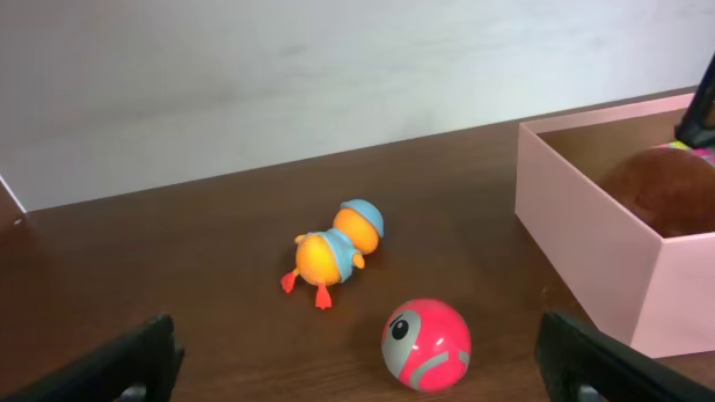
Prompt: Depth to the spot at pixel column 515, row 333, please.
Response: Approximately 277 millimeters.

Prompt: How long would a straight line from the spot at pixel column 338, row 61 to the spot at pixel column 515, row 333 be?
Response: Approximately 441 millimeters.

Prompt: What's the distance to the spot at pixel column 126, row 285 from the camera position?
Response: Approximately 419 millimeters.

